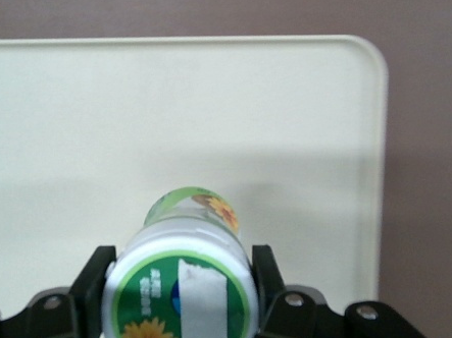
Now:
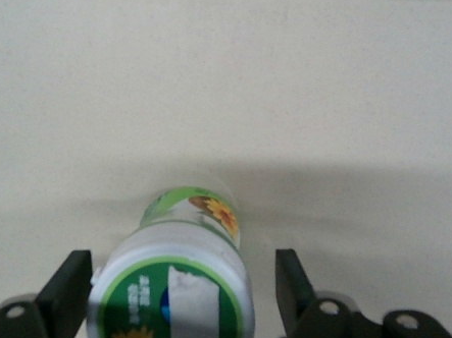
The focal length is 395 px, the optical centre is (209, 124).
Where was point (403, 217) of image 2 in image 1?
[277, 182]
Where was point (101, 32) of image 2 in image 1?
[82, 76]
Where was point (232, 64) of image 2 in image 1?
[164, 93]
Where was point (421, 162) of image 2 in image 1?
[286, 148]
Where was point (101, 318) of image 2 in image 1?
moved
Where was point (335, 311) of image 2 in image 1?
on the gripper
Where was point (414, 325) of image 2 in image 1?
on the gripper
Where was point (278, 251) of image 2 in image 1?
on the gripper
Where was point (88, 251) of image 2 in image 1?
on the gripper
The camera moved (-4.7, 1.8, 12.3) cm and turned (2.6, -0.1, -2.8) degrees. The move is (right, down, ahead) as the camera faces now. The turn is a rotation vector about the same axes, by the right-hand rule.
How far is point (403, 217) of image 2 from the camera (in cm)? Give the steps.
Same point in image 1: (277, 182)
Lens distortion: small
With the camera's turn undone = (277, 182) rotated by (-2.6, 0.1, 2.8) degrees = (275, 204)
Shift in x = 275 - 403 = -128 px
Pixels from centre = 275 - 209 = 66 px
Depth = (focal length · move right - pixels from centre · move ahead) / shift = (395 · (-4.7) - 66 · 12.3) / (-128) = (-1856.5 - 811.8) / (-128) = -2668.3 / (-128) = 20.8 cm
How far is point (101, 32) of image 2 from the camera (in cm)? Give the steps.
Same point in image 1: (82, 76)
Lens distortion: small
With the camera's turn undone = (82, 76) rotated by (-2.6, 0.1, 2.8) degrees = (85, 88)
Shift in y = 88 - 32 = 56 px
Pixels from centre = 88 - 124 = -36 px
Depth = (focal length · move down - pixels from centre · move ahead) / shift = (395 · 1.8 - (-36) · 12.3) / 56 = (711 - (-442.8)) / 56 = 1153.8 / 56 = 20.6 cm
